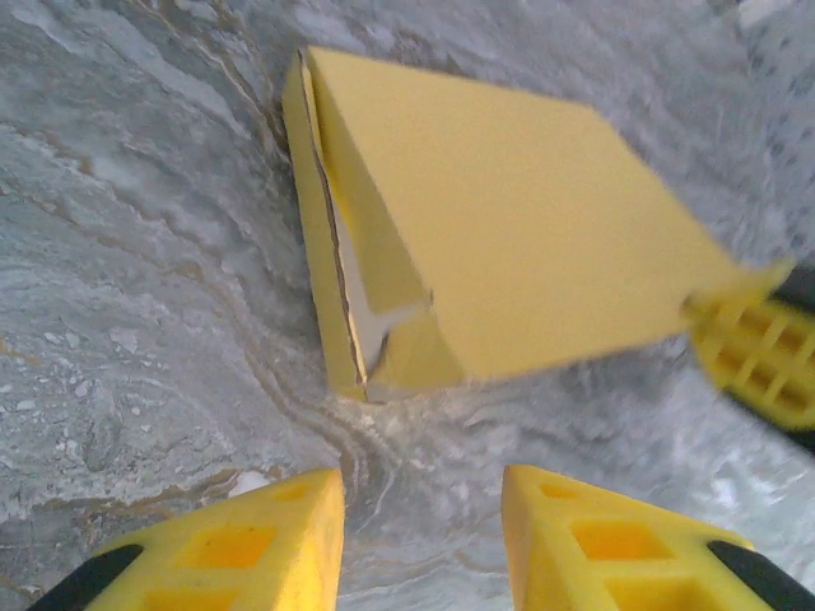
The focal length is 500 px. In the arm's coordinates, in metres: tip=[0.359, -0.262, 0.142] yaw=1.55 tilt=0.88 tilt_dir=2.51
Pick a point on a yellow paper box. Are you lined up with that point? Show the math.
Yellow paper box: at (493, 238)
Where the gripper would land, going straight down: (238, 459)
Error right in the image ~ 0.059 m
Error up in the image ~ 0.076 m
Image right, in the arm's axes = (cos(yaw), sin(yaw)) = (cos(1.55), sin(1.55)) = (0.021, 1.000)
Image up, in the arm's axes = (-sin(yaw), cos(yaw)) = (-1.000, 0.021)
Move = error right * image right + error up * image up = 0.059 * (0.021, 1.000) + 0.076 * (-1.000, 0.021) = (-0.075, 0.061) m
Target = tip + move = (0.359, -0.262) + (-0.075, 0.061) = (0.284, -0.201) m
Distance to move = sqrt((-0.075)**2 + 0.061**2) = 0.097 m
Lined up (within 0.02 m)? 0.097 >= 0.02, so no
